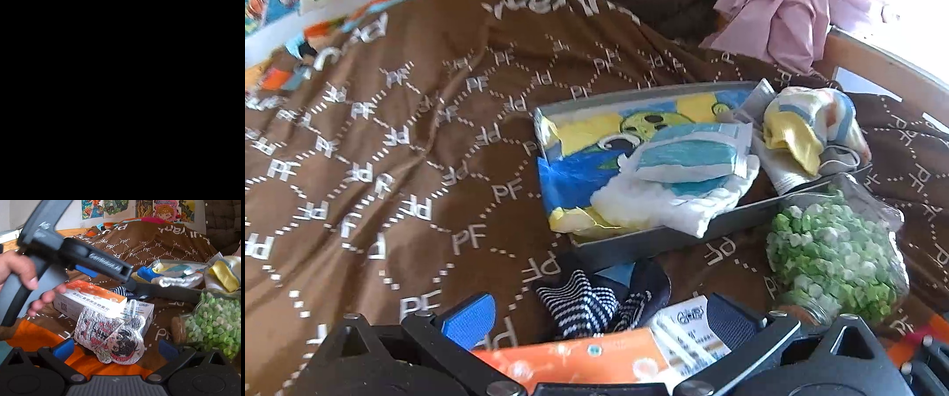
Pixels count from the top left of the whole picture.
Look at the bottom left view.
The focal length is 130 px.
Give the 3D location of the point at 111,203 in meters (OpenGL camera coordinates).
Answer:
(-0.077, 0.930, -1.051)

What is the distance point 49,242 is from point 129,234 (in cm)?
62.9

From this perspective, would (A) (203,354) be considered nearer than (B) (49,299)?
Yes

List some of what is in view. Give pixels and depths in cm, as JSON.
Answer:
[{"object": "bubble-wrapped cartoon charm", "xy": [115, 340], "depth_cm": 15.7}, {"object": "socks", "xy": [122, 290], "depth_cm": 28.7}]

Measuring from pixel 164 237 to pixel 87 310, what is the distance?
609 mm

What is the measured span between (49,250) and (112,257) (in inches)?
2.81

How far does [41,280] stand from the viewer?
0.146 metres

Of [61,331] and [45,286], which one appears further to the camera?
[61,331]

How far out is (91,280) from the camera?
40.6cm

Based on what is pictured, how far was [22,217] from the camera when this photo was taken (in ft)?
4.380

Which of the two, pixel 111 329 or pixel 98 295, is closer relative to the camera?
pixel 111 329

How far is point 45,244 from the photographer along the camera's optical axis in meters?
0.116

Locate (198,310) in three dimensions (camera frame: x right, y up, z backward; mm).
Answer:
(133, -18, -194)

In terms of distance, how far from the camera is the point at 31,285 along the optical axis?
0.422ft

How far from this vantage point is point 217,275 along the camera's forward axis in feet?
0.709

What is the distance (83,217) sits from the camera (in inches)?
47.25

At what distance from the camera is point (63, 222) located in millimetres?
1293

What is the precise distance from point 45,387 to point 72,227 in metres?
1.608
